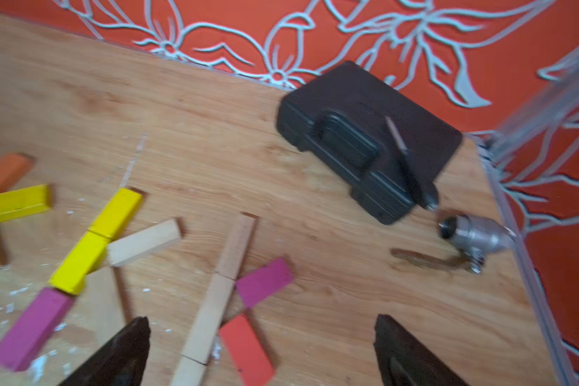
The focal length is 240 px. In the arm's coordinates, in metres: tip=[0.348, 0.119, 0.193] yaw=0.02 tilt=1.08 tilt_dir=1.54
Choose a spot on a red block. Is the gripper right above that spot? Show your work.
Red block: at (238, 336)
Spot straight below the gripper: (248, 355)
Offset right in the picture ≈ -0.011 m
Offset up in the picture ≈ 0.014 m
Picture right, in the arm's axes = (cos(yaw), sin(yaw)) = (cos(0.02), sin(0.02)) = (1.000, 0.020)
Picture up, in the arm's axes = (-sin(yaw), cos(yaw)) = (-0.020, 1.000)
Move = offset right × picture right + offset up × picture up = -0.011 × (1.000, 0.020) + 0.014 × (-0.020, 1.000) = (-0.011, 0.014) m
New position = tip + move = (0.348, 0.119) + (-0.011, 0.014) = (0.337, 0.133) m
Distance to move = √((-0.011)² + 0.014²) = 0.018 m
Lined up (within 0.02 m)? 0.018 < 0.02, so yes
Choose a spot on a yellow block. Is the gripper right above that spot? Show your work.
Yellow block: at (13, 204)
Spot straight below the gripper: (248, 355)
Offset right in the picture ≈ -0.288 m
Offset up in the picture ≈ 0.136 m
Picture right, in the arm's axes = (cos(yaw), sin(yaw)) = (cos(0.02), sin(0.02)) = (1.000, 0.020)
Picture up, in the arm's axes = (-sin(yaw), cos(yaw)) = (-0.020, 1.000)
Move = offset right × picture right + offset up × picture up = -0.288 × (1.000, 0.020) + 0.136 × (-0.020, 1.000) = (-0.291, 0.130) m
New position = tip + move = (0.348, 0.119) + (-0.291, 0.130) = (0.057, 0.249) m
Distance to move = √((-0.291)² + 0.130²) = 0.319 m
Lined up (within 0.02 m)? 0.319 ≥ 0.02, so no
